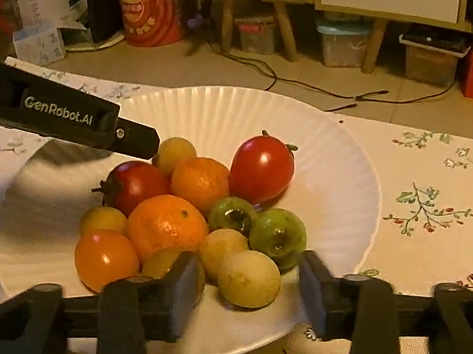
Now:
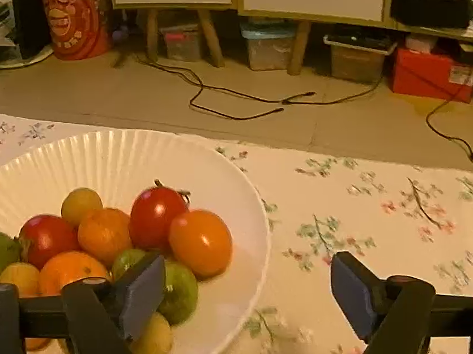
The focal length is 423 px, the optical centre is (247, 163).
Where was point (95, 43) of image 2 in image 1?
[168, 31]
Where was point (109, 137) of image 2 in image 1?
[205, 93]
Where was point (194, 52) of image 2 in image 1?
[268, 45]
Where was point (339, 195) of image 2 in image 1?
[436, 167]
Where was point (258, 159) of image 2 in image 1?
[354, 128]
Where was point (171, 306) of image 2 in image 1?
[281, 251]
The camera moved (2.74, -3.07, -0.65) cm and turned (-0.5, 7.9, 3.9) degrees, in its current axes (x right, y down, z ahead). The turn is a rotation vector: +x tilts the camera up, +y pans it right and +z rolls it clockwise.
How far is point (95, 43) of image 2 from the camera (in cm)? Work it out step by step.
Same point in image 1: (168, 31)
Lens distortion: too large to triangulate
Depth ~ 133.8 cm
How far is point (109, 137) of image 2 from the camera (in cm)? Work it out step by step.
Same point in image 1: (205, 93)
Lens distortion: too large to triangulate
Depth ~ 30.0 cm
